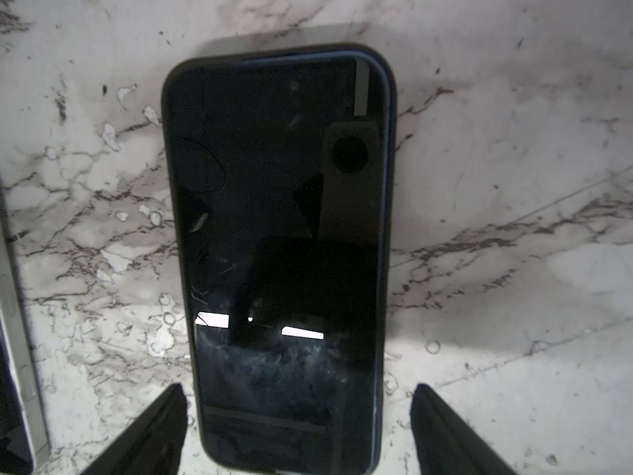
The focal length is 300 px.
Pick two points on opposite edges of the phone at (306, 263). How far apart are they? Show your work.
Actual span ≈ 7.5 cm
Endpoints: (180, 263), (387, 263)
Span in the image = 387 - 180 = 207 px
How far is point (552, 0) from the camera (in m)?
0.09
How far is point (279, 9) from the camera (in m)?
0.10
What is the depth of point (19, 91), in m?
0.11
